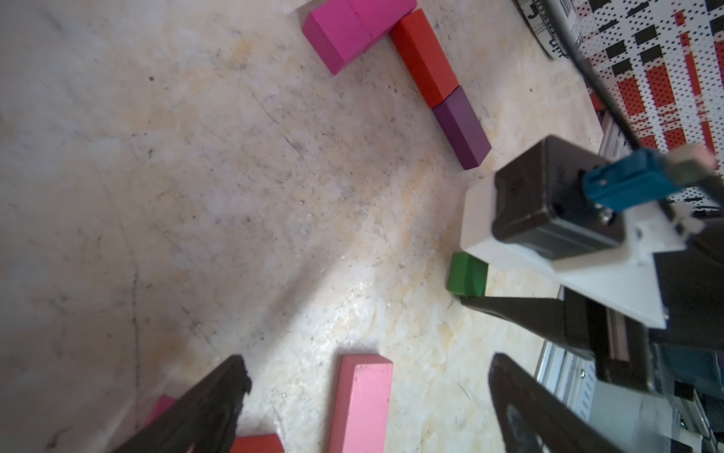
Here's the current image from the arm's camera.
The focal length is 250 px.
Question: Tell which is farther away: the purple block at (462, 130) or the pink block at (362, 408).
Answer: The purple block, by depth.

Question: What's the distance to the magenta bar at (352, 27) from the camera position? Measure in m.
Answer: I'd say 0.153 metres.

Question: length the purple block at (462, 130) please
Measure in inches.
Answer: It's 2.3 inches long.

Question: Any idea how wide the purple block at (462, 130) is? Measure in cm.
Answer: About 3.2 centimetres.

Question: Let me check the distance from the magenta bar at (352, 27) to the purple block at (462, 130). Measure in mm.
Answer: Estimated: 110 millimetres.

